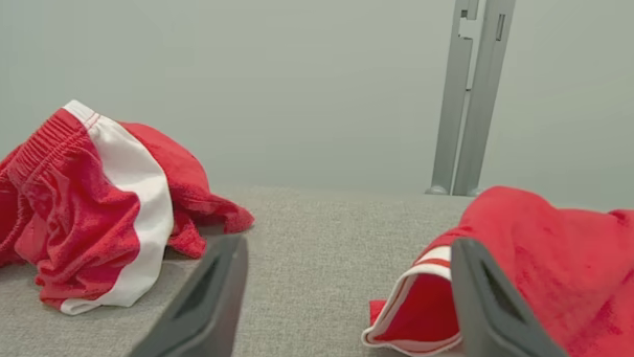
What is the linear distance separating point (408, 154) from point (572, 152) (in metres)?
0.252

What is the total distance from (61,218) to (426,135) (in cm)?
59.7

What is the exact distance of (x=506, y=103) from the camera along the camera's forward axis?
2.499 ft

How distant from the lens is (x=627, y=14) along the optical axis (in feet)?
2.297

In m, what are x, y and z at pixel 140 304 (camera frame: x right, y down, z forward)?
(-0.112, 0.080, 0.322)

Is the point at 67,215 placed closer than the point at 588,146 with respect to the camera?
Yes

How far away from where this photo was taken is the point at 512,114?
76.7cm

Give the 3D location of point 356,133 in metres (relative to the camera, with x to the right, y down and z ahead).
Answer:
(0.061, -0.069, 0.795)

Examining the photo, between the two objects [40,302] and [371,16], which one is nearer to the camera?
[40,302]

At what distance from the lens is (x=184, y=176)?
0.361 metres

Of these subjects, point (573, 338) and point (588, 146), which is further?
point (588, 146)

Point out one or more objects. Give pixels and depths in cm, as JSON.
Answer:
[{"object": "crumpled spare", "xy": [83, 201], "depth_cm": 29.5}]

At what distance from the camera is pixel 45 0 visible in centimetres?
74.7

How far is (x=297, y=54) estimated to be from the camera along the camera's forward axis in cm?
75.6

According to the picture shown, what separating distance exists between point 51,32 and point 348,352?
70.1 cm

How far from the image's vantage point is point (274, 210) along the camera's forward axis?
0.446 metres

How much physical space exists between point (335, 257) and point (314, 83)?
0.445m

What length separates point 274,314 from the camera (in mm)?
310
